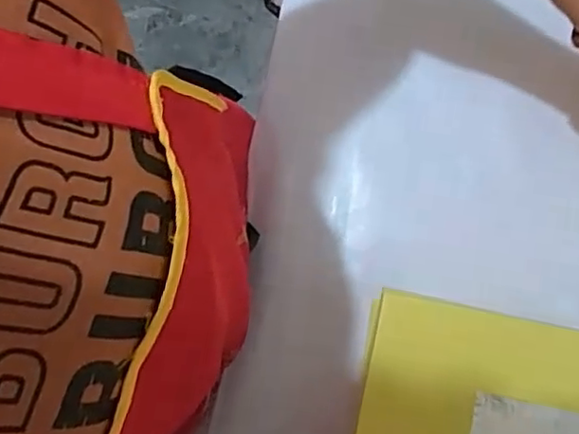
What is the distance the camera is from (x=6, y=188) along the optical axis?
7.04 inches

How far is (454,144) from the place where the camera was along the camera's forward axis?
0.484 m

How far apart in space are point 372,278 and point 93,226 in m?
0.334

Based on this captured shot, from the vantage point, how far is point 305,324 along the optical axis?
483 millimetres

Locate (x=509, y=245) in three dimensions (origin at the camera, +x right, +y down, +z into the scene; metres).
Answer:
(0.183, 0.024, 0.484)

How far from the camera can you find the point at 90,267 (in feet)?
0.656

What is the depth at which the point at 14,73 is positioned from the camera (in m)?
0.181

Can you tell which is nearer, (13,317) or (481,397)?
(13,317)

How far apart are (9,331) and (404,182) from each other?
360 millimetres

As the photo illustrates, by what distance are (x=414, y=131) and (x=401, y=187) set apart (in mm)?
49

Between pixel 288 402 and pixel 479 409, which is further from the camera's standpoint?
pixel 288 402

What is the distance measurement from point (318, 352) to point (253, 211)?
12.4cm

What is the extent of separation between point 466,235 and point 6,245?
383mm

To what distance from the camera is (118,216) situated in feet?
0.665

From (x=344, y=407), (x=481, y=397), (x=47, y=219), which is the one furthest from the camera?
(x=344, y=407)

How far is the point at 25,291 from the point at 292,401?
307mm

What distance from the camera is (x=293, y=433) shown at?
1.489 feet

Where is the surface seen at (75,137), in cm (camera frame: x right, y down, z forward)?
(-6.5, -2.5, 19.3)

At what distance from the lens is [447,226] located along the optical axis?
0.496 m

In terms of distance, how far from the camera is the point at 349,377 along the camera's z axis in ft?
1.517

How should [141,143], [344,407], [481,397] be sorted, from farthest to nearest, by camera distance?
[344,407], [481,397], [141,143]

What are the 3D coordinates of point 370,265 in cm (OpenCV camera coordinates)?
(6.8, 4.0, 50.2)

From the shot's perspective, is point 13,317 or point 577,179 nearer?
point 13,317
